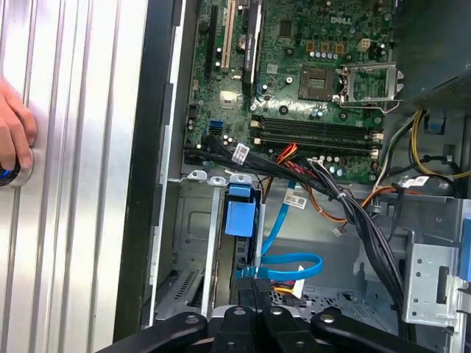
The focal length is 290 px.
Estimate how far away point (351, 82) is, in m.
0.358
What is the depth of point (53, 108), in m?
0.396
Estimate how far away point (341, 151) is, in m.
0.350
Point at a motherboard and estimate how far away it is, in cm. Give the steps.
Pixel: (288, 71)
Opposite edges: (193, 70), (391, 94)
Apparent span = √((391 − 193)² + (94 − 70)²) = 199 px
True span ≈ 24.3 cm
Depth = focal length × true span / apparent span = 290 × 24.3 / 199 = 35.4 cm
